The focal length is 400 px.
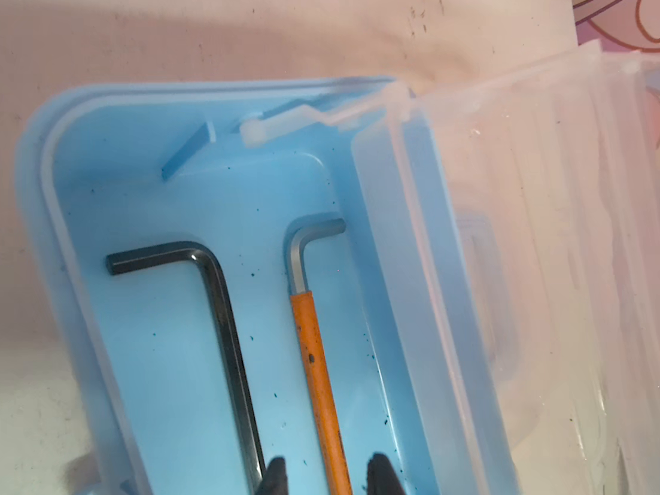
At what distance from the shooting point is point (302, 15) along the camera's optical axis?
0.784 ft

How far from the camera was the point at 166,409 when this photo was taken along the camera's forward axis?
16.7cm

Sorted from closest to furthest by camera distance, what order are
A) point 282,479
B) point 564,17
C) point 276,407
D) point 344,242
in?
point 282,479 → point 276,407 → point 344,242 → point 564,17

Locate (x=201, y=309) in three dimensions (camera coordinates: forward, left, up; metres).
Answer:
(0.181, 0.058, -0.026)

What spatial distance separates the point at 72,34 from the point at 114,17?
0.79 inches

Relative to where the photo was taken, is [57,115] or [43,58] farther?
[43,58]

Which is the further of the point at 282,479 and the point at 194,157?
the point at 194,157

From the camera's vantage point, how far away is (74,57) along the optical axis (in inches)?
6.42

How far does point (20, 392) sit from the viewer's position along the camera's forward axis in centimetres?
14.0

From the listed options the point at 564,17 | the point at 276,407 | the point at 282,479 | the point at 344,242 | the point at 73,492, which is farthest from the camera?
the point at 564,17

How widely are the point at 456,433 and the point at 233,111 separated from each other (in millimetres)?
127

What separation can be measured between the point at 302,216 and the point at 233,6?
0.355 ft

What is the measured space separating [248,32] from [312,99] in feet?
0.326

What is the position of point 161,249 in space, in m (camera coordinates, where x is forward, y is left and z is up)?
(0.170, 0.072, -0.001)

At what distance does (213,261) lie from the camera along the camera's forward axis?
0.181m

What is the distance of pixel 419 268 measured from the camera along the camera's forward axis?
13.4 centimetres

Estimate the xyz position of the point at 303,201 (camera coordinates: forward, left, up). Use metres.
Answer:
(0.220, 0.015, 0.024)

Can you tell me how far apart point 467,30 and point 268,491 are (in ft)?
1.216

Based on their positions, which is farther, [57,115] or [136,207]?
[136,207]

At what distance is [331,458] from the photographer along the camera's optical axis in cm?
20.6

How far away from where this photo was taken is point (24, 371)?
0.465ft

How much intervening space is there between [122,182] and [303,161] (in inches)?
3.71

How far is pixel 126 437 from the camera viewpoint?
0.319 ft
